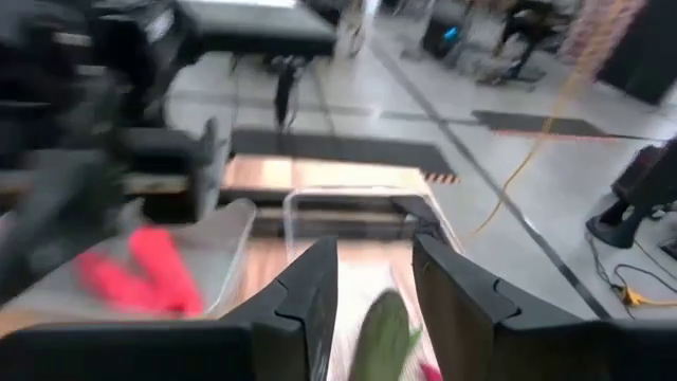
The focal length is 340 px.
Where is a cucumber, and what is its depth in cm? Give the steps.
Pixel: (383, 330)
Opposite edges: (359, 330), (412, 351)
Apparent size = √((412 − 359)² + (351 − 330)²) = 57 px
Actual size ≈ 5.5 cm
Depth = focal length × actual size ÷ apparent size = 340 × 5.5 ÷ 57 = 32.8 cm
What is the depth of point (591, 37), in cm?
497.1
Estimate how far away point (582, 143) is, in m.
3.358
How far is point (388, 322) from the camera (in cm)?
31.5
